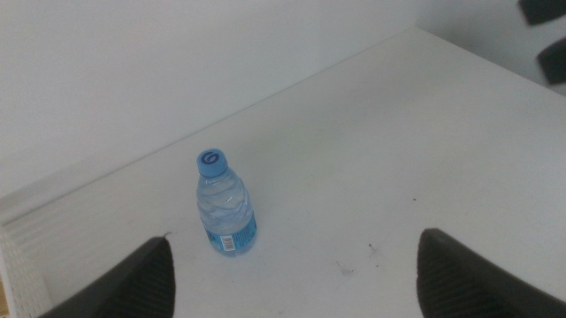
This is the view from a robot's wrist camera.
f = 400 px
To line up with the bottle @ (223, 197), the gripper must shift left.
